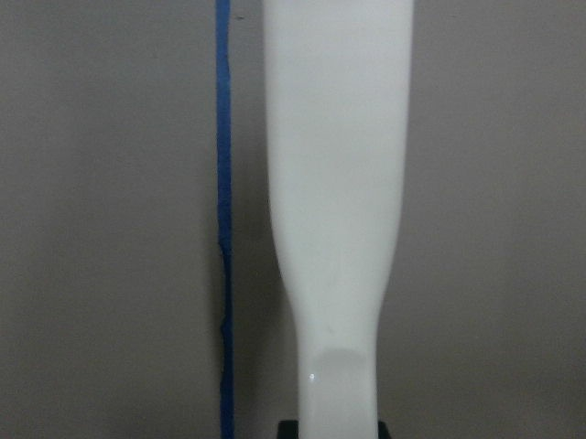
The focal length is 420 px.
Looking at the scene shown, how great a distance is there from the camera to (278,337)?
1.067 ft

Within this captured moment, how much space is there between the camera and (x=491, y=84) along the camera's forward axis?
0.319 m

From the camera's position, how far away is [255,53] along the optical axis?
0.295 m

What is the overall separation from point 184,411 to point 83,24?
28.4 centimetres

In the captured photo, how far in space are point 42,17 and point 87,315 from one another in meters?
0.203

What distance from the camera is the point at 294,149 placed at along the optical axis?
0.407 feet

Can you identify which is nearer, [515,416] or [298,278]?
[298,278]

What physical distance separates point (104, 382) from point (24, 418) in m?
0.063

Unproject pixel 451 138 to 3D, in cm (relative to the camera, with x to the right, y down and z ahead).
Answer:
(12.0, -6.0, 32.1)

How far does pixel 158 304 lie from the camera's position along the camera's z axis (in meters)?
0.310

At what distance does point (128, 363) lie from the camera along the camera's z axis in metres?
0.312

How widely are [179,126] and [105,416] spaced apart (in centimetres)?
22.1

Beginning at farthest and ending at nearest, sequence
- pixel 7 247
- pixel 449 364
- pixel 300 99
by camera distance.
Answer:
pixel 449 364
pixel 7 247
pixel 300 99

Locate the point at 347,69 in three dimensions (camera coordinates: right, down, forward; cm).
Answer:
(1.5, -4.2, 12.0)

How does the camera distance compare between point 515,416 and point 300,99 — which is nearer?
point 300,99

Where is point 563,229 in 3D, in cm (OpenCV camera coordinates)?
(21.9, 0.9, 34.4)

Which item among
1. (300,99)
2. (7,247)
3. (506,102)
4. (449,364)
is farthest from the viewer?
(449,364)

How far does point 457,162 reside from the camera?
32.4cm

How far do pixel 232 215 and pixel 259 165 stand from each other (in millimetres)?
41

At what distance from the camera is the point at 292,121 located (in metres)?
0.124

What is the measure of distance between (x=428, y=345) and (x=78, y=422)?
0.274m

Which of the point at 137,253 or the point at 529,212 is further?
the point at 529,212

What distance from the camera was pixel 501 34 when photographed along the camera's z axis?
1.034 feet
